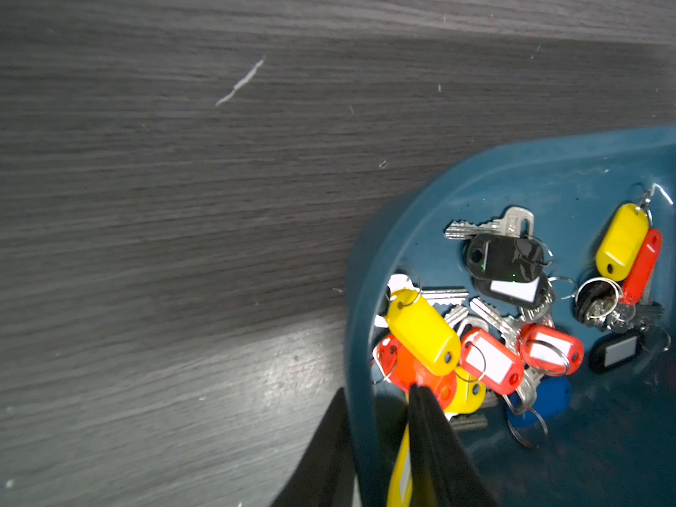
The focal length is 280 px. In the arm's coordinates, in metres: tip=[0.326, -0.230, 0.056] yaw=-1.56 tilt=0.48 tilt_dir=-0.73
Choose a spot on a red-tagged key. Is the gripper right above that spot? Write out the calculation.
Red-tagged key: at (488, 358)
Where the gripper would land: (347, 352)
Offset right in the image ≈ 0.064 m
Offset up in the image ≈ -0.005 m
Image right, in the arm's axes = (cos(yaw), sin(yaw)) = (cos(-1.56), sin(-1.56)) = (0.011, -1.000)
Image up, in the arm's axes = (-sin(yaw), cos(yaw)) = (1.000, 0.011)
Move = offset right × image right + offset up × image up = 0.064 × (0.011, -1.000) + (-0.005) × (1.000, 0.011) = (-0.004, -0.064) m
Target = tip + move = (0.326, -0.230) + (-0.004, -0.064) = (0.322, -0.294) m
Distance to move = √((-0.004)² + (-0.064)²) = 0.064 m
Lined up (within 0.02 m)? 0.064 ≥ 0.02, so no
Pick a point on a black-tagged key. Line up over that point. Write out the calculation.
Black-tagged key: at (502, 257)
Where the gripper would land: (347, 352)
Offset right in the image ≈ 0.067 m
Offset up in the image ≈ 0.041 m
Image right, in the arm's axes = (cos(yaw), sin(yaw)) = (cos(-1.56), sin(-1.56)) = (0.011, -1.000)
Image up, in the arm's axes = (-sin(yaw), cos(yaw)) = (1.000, 0.011)
Move = offset right × image right + offset up × image up = 0.067 × (0.011, -1.000) + 0.041 × (1.000, 0.011) = (0.042, -0.067) m
Target = tip + move = (0.326, -0.230) + (0.042, -0.067) = (0.368, -0.297) m
Distance to move = √(0.042² + (-0.067)²) = 0.079 m
Lined up before the move (within 0.02 m)? 0.079 ≥ 0.02, so no
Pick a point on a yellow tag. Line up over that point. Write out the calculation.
Yellow tag: at (620, 245)
Where the gripper would land: (347, 352)
Offset right in the image ≈ 0.152 m
Offset up in the image ≈ 0.042 m
Image right, in the arm's axes = (cos(yaw), sin(yaw)) = (cos(-1.56), sin(-1.56)) = (0.011, -1.000)
Image up, in the arm's axes = (-sin(yaw), cos(yaw)) = (1.000, 0.011)
Move = offset right × image right + offset up × image up = 0.152 × (0.011, -1.000) + 0.042 × (1.000, 0.011) = (0.044, -0.152) m
Target = tip + move = (0.326, -0.230) + (0.044, -0.152) = (0.370, -0.382) m
Distance to move = √(0.044² + (-0.152)²) = 0.158 m
Lined up before the move (within 0.02 m)? 0.158 ≥ 0.02, so no
